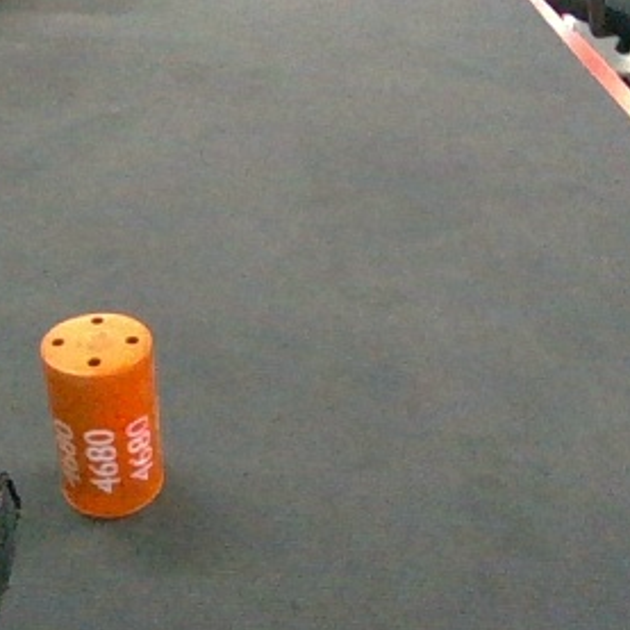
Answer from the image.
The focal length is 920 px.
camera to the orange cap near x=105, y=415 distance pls 14.7 inches from the camera.
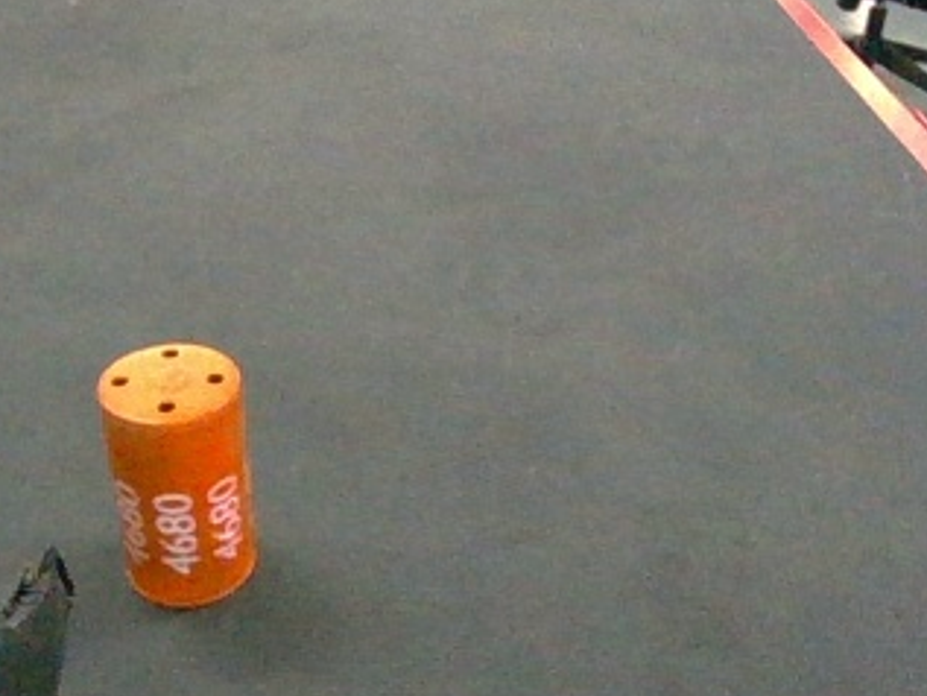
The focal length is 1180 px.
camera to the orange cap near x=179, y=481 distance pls 14.7 inches from the camera.
